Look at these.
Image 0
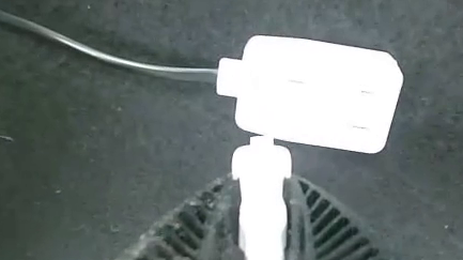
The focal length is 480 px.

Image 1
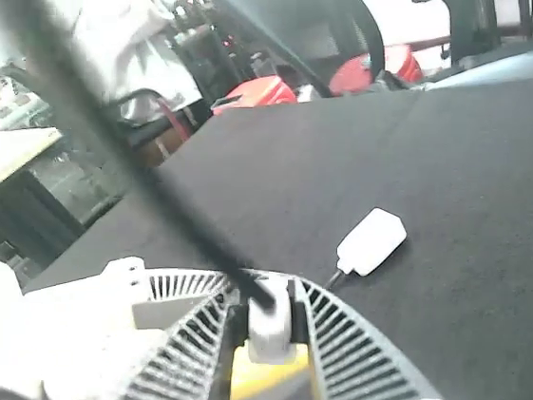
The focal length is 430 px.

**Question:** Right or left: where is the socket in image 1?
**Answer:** Right.

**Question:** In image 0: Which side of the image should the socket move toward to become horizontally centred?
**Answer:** Left.

